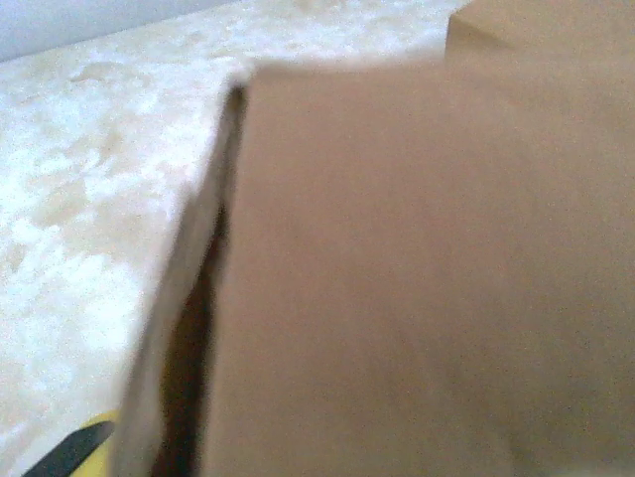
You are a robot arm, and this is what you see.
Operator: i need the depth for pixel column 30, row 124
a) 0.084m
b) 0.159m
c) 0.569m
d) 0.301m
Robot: d
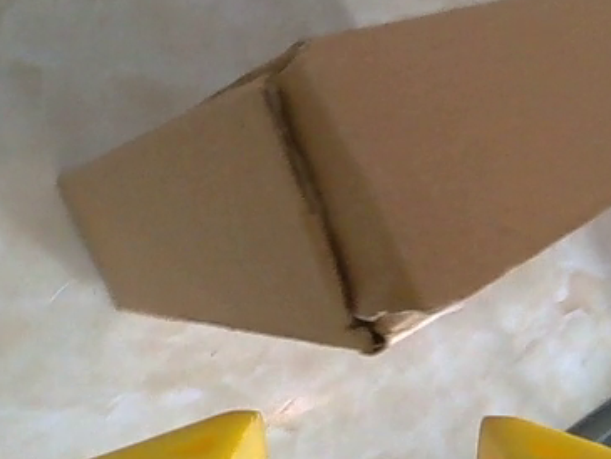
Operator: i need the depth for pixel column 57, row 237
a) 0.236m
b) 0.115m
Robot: a
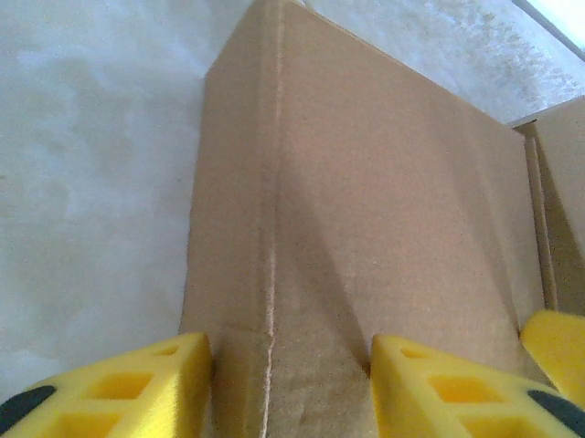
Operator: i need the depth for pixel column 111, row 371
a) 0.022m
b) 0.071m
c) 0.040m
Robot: b
